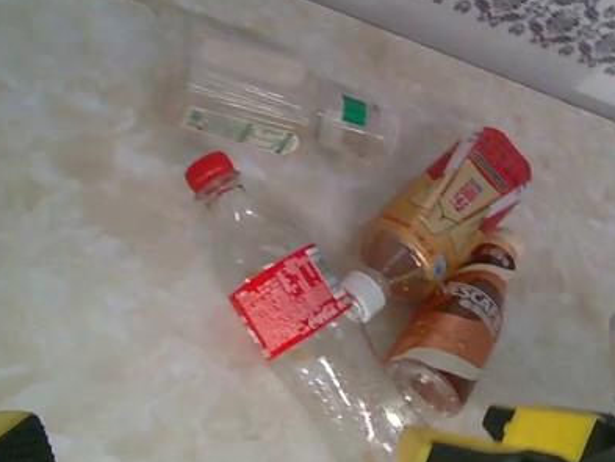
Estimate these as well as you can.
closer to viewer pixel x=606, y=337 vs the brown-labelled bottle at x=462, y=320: the brown-labelled bottle at x=462, y=320
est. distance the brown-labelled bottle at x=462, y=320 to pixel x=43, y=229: 26.2 cm
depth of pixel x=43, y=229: 37.3 cm
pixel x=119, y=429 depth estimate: 34.9 cm
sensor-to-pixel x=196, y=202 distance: 41.5 cm
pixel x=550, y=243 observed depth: 52.6 cm
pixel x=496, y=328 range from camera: 40.5 cm
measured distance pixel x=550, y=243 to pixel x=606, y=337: 9.3 cm
